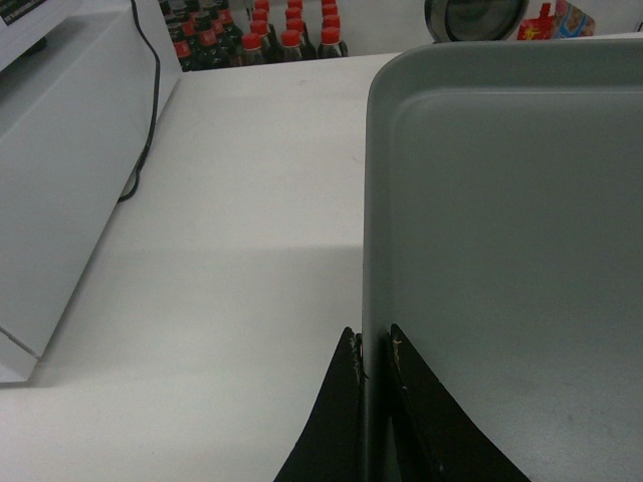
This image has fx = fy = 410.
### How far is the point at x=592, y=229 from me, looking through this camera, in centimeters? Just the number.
12.4

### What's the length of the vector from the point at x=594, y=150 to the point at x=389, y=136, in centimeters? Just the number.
7.3

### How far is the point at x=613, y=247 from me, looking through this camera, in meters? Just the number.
0.120

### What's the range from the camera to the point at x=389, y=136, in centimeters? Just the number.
14.7

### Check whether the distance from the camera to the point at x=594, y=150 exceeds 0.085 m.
yes

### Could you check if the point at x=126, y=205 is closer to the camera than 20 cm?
no

